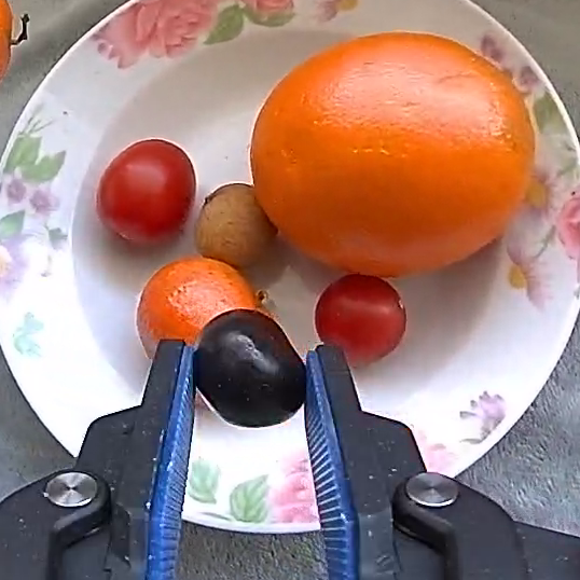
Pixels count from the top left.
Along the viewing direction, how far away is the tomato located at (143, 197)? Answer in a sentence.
The z-distance from the camera to the tomato located at (143, 197) is 19.5cm.
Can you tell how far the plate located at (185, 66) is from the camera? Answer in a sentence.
The distance between the lens and the plate located at (185, 66) is 22.4cm.
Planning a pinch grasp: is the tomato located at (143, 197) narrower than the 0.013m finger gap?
No
